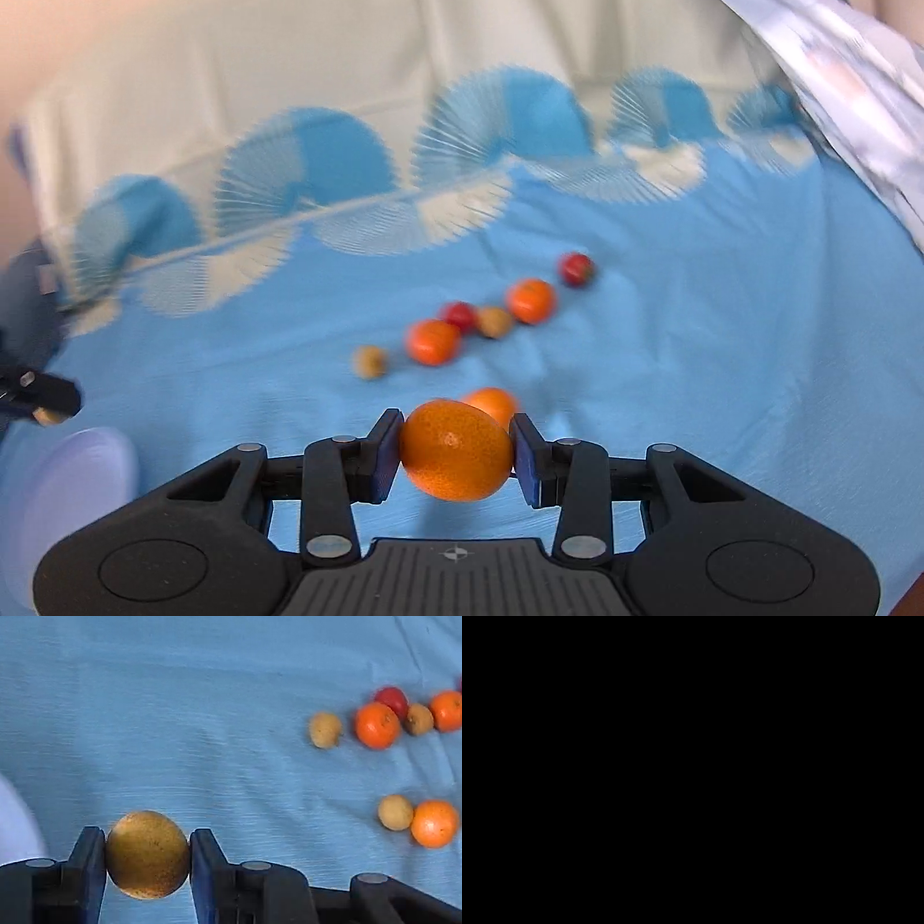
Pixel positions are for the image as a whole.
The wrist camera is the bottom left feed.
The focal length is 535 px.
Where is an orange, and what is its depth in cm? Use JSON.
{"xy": [435, 822], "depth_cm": 35.0}
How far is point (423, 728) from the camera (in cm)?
41.9
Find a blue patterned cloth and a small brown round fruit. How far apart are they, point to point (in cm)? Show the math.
Blue patterned cloth: at (165, 663), depth ≈ 41.7 cm
Small brown round fruit: at (148, 864), depth ≈ 12.9 cm
Offset across the image ≈ 7.7 cm
Depth offset = 41.7 - 12.9 = 28.8 cm
Distance = sqrt(offset across the image^2 + depth offset^2) = sqrt(7.7^2 + 28.8^2) = 29.8 cm
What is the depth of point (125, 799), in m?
0.35
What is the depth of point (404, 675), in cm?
45.8
